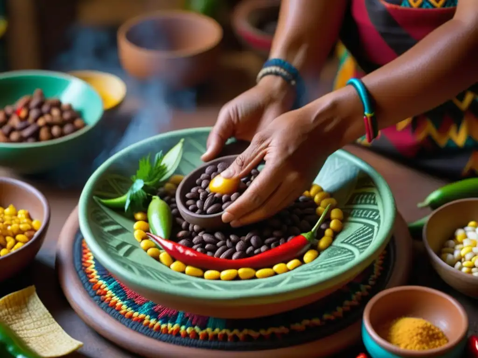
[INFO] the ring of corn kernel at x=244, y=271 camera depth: 0.99 m
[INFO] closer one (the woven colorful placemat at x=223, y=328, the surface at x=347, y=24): the woven colorful placemat at x=223, y=328
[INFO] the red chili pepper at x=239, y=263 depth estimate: 1.00 m
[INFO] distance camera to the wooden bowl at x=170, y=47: 1.60 m
